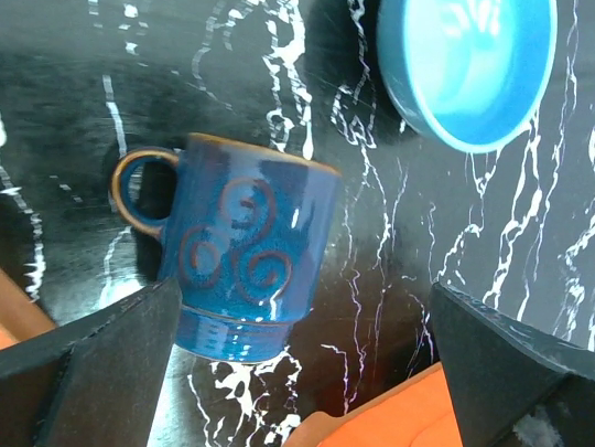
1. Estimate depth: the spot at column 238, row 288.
Around 152 millimetres.
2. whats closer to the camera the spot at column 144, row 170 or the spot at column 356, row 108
The nearer one is the spot at column 144, row 170.
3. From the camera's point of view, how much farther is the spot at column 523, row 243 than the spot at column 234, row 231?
That's about 192 millimetres.
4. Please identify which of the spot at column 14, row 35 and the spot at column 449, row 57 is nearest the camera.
The spot at column 14, row 35 is nearer the lens.
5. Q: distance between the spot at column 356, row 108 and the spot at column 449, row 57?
Close to 66 millimetres.
